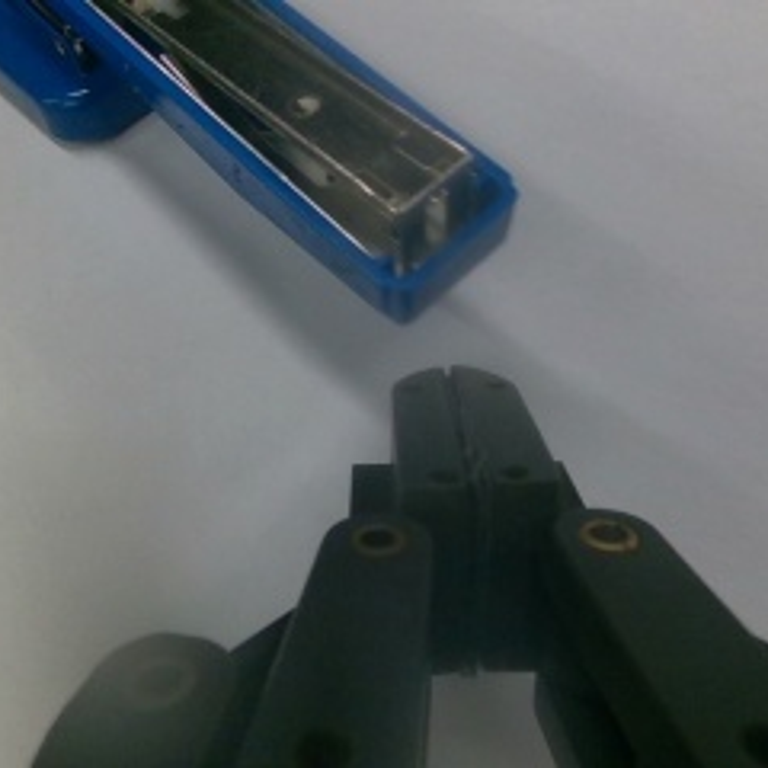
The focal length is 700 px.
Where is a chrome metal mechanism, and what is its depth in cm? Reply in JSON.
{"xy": [366, 158], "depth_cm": 9.3}
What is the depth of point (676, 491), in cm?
11.2
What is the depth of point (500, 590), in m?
0.076
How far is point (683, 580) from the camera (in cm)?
6.3
